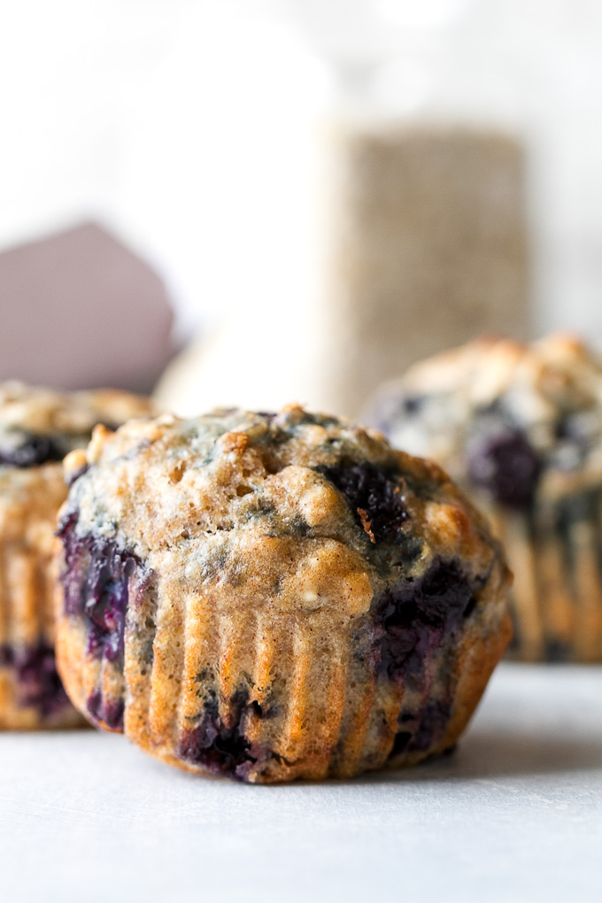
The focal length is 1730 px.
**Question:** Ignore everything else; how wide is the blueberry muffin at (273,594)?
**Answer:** 7.0 cm.

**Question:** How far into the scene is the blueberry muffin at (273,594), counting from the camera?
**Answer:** 25.9 cm.

